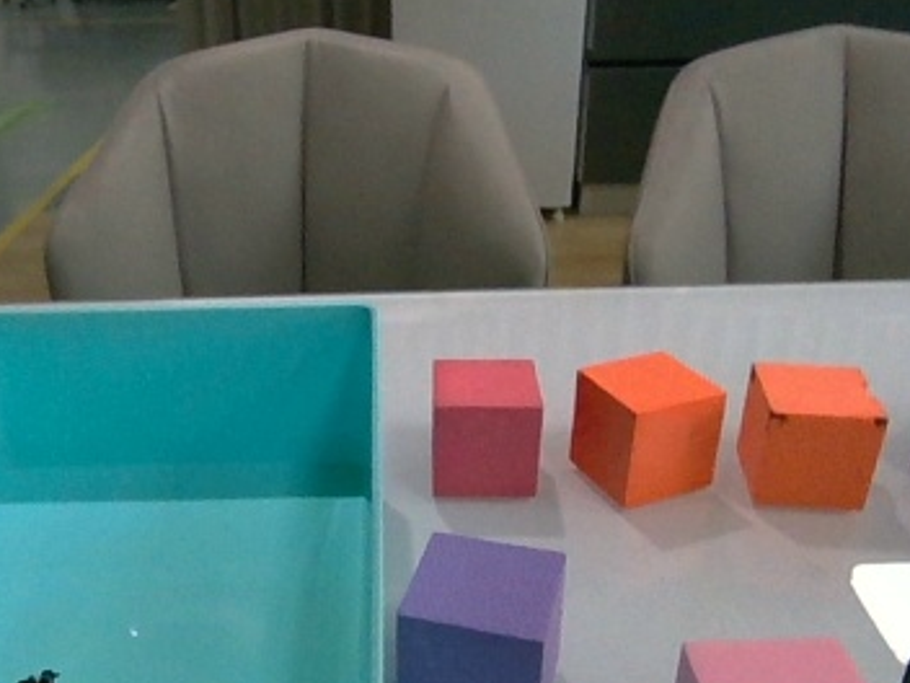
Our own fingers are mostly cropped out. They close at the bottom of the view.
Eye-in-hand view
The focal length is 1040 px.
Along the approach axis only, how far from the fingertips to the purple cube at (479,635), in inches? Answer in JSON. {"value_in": 8.8}
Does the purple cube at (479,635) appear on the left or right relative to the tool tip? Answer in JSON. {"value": "right"}
